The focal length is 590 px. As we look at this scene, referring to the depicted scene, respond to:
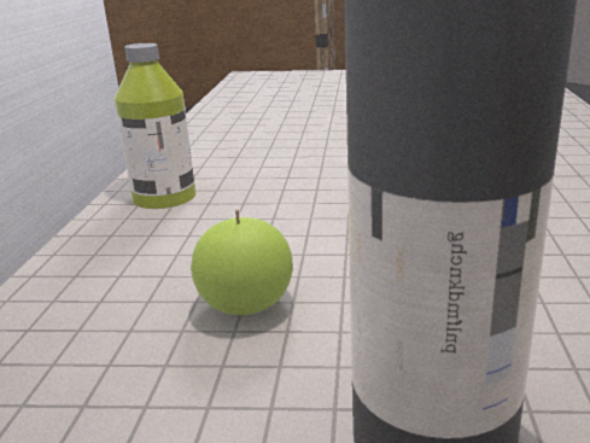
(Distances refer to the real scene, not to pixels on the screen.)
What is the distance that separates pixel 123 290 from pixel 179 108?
0.672ft

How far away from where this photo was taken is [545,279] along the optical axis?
0.45 meters

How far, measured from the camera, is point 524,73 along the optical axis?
193 mm

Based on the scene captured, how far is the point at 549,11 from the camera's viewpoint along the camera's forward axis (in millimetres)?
188

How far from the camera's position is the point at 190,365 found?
384 millimetres

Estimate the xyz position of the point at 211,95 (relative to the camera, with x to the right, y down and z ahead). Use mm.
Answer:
(-150, -227, 1071)

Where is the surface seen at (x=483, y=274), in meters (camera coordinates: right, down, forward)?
(0.074, 0.021, 0.225)

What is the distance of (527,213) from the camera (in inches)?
8.65

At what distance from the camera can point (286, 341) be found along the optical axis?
39.9cm

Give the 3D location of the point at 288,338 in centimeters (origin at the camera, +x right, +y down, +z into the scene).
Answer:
(-0.4, 7.9, 40.2)

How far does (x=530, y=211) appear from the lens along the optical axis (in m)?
0.22

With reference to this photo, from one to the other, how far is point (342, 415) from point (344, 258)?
18.2 centimetres

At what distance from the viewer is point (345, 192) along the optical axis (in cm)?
62.8

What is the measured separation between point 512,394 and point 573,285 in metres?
0.21

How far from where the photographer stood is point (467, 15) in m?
0.18
